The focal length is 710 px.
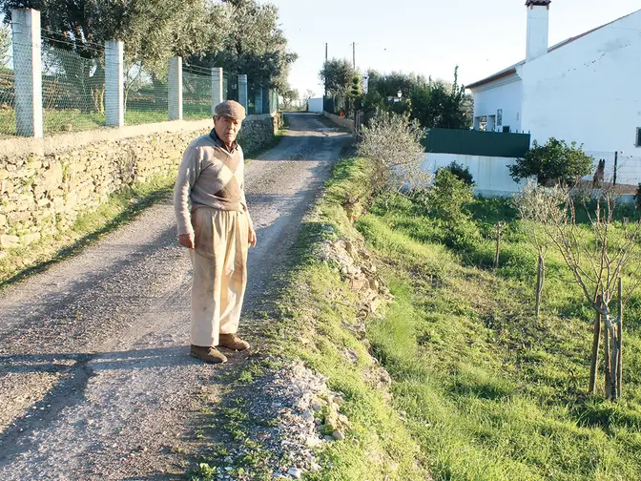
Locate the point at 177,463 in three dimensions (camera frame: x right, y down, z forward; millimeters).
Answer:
(-762, 1190, 3818)

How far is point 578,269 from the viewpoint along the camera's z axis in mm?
9400

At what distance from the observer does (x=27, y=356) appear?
5.30m

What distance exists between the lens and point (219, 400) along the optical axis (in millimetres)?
4620

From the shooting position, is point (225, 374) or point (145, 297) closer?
point (225, 374)

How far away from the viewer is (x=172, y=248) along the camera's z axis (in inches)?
371

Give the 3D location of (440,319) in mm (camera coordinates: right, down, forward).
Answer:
(1748, 1149, 10415)

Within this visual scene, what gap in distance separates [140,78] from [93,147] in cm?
469

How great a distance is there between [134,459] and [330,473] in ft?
3.48

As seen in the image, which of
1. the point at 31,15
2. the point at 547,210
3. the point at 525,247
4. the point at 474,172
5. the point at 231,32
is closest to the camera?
the point at 31,15

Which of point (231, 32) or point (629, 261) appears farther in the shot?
point (231, 32)

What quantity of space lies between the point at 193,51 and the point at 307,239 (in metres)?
12.7

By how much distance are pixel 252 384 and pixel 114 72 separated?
356 inches

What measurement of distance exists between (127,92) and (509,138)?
12724mm

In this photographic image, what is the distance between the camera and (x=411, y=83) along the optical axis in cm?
4666

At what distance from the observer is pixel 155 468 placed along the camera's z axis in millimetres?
3755

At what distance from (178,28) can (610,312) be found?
39.3 ft

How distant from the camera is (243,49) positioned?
1253 inches

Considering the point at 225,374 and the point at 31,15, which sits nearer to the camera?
the point at 225,374

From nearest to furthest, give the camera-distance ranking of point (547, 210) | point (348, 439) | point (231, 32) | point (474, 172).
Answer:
point (348, 439) → point (547, 210) → point (474, 172) → point (231, 32)

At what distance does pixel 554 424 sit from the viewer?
294 inches

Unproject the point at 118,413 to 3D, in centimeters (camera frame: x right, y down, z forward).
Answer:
(-123, 106, 437)

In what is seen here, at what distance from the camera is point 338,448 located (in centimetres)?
427
